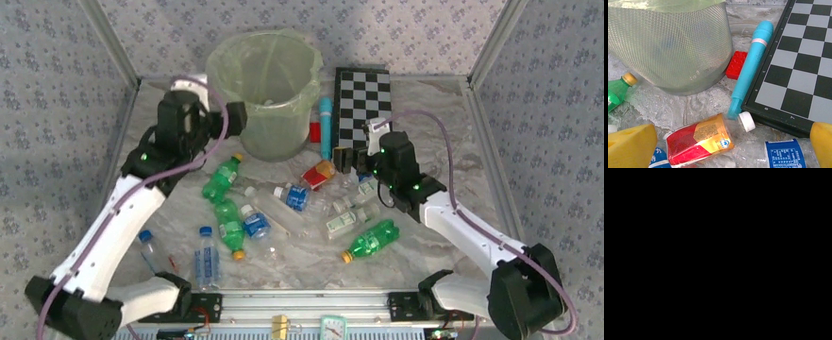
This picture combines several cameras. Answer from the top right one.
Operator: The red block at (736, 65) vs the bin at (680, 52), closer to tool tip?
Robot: the bin
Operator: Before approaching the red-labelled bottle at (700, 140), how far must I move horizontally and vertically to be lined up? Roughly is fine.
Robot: left by 5cm, then down by 11cm
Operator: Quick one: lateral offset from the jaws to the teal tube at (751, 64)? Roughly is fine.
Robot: right by 4cm
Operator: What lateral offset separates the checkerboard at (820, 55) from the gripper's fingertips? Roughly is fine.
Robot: right by 16cm
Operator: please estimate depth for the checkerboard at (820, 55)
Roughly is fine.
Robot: 28cm
